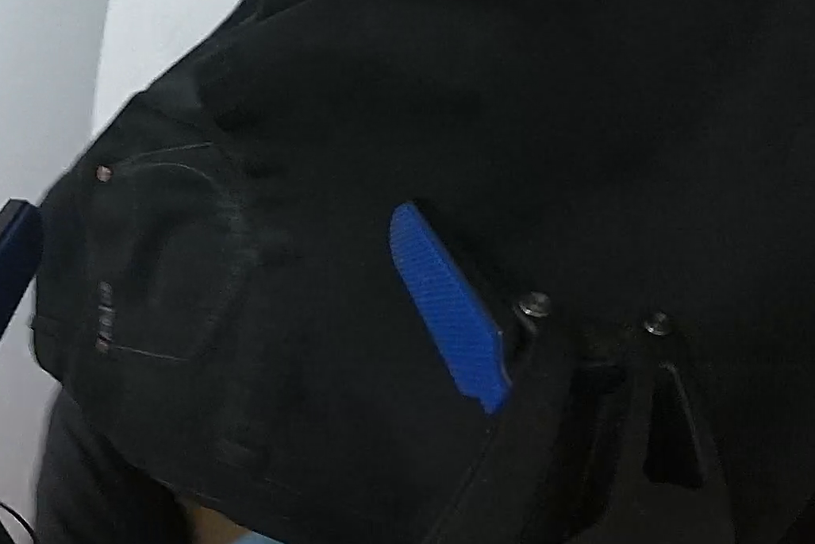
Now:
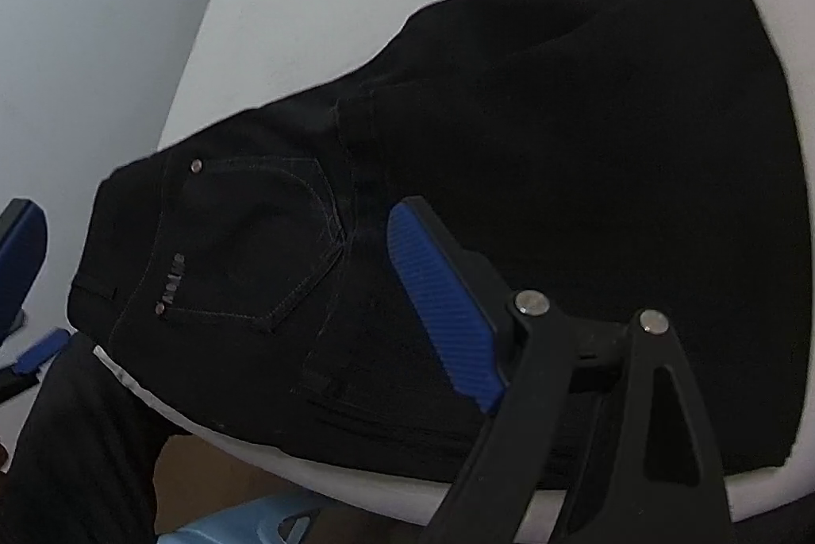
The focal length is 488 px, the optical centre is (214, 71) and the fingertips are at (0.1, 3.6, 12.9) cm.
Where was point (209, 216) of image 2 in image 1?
[123, 232]
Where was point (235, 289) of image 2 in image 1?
[158, 321]
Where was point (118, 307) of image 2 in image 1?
[68, 349]
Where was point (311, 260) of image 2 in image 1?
[224, 273]
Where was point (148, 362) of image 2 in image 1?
[100, 410]
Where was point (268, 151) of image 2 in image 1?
[165, 142]
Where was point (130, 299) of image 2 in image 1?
[75, 338]
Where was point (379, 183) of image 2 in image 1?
[279, 166]
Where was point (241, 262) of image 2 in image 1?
[159, 287]
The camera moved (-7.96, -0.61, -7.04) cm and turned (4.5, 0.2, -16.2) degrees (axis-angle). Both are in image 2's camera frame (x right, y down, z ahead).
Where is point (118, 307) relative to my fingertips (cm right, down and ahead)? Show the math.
Same point in image 1: (68, 349)
Lens distortion: too large to triangulate
Depth by eye ≈ 34.3 cm
Right of the camera ≈ -7.5 cm
Down from the camera ≈ 18.4 cm
From the fingertips = (right, down, depth) - fingertips = (-7.5, 18.4, 34.3) - (0.1, 3.6, 12.9) = (-7.6, 14.8, 21.4) cm
If I closed now, would that point be between the fingertips? no
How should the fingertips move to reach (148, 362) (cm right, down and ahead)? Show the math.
Same point in image 1: (100, 410)
Lens distortion: too large to triangulate
Depth by eye ≈ 28.8 cm
Right of the camera ≈ -4.5 cm
Down from the camera ≈ 19.8 cm
From the fingertips = (right, down, depth) - fingertips = (-4.5, 19.8, 28.8) - (0.1, 3.6, 12.9) = (-4.6, 16.2, 15.9) cm
If I closed now, would that point be between the fingertips? no
